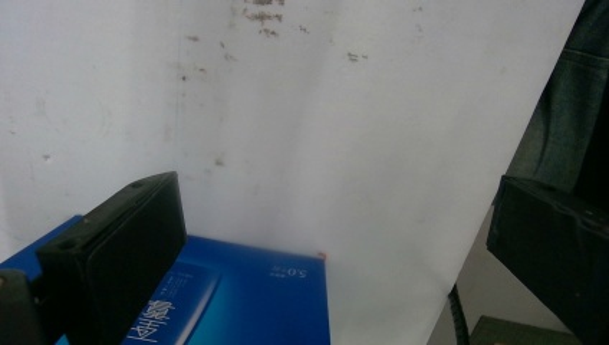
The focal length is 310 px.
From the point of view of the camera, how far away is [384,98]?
260 millimetres

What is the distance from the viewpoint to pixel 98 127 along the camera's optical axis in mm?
267

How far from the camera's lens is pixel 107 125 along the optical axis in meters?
0.267

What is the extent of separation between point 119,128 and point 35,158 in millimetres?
87

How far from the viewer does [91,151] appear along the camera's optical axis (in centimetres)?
27.5

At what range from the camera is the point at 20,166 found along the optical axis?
0.280 metres

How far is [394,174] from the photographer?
284 mm

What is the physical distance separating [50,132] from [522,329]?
5.182ft

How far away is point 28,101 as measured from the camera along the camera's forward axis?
0.259 m

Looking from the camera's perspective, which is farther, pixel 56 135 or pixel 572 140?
pixel 572 140

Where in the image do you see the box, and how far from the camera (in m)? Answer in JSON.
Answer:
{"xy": [237, 295], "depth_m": 0.247}

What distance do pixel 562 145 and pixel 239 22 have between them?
395 millimetres

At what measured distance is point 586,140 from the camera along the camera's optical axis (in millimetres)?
362

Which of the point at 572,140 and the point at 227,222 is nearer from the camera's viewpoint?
the point at 227,222

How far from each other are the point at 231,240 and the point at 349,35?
21.5 cm

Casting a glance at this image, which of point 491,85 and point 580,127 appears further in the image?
point 580,127

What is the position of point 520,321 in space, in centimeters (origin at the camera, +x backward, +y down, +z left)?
(-121.1, 58.1, -84.5)

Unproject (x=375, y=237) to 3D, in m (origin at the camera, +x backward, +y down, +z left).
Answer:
(-0.309, 0.064, -0.070)
